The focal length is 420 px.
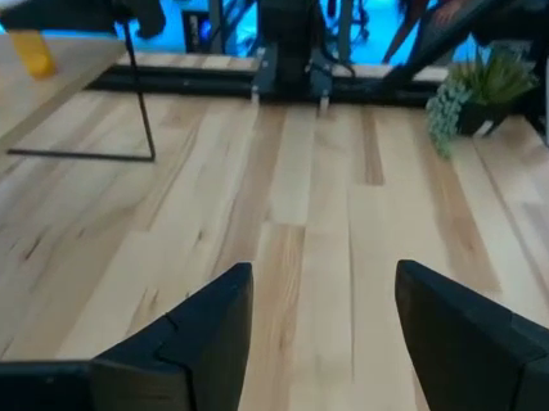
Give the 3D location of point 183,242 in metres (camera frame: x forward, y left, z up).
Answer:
(0.413, 0.090, -0.036)

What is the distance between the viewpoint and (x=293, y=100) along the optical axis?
66.1 centimetres

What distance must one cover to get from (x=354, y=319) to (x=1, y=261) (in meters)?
0.326

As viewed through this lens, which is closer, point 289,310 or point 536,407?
point 536,407

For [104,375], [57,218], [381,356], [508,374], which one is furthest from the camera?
[57,218]

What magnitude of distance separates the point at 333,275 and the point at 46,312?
0.805 feet

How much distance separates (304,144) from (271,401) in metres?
0.354

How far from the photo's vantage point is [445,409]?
0.079 meters

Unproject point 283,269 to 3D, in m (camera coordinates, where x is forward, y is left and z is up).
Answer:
(0.385, -0.009, -0.059)

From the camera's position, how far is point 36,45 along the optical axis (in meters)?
0.343

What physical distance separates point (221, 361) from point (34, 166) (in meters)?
0.533

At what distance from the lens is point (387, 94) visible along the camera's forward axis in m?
0.654

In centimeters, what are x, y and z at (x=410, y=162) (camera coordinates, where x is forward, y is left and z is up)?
(52.9, -17.5, 5.5)

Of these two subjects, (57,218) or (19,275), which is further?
(57,218)

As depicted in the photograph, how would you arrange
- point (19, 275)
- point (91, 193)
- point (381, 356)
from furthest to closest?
point (91, 193) → point (19, 275) → point (381, 356)

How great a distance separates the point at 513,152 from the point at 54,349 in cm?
57.3

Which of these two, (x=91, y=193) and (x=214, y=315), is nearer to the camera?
(x=214, y=315)

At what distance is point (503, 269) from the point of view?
384 mm

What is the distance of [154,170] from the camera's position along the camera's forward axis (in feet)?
1.682

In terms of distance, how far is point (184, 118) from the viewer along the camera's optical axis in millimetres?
619

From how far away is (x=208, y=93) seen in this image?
0.682 meters

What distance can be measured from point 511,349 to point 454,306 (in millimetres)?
17

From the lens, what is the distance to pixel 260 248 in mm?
407
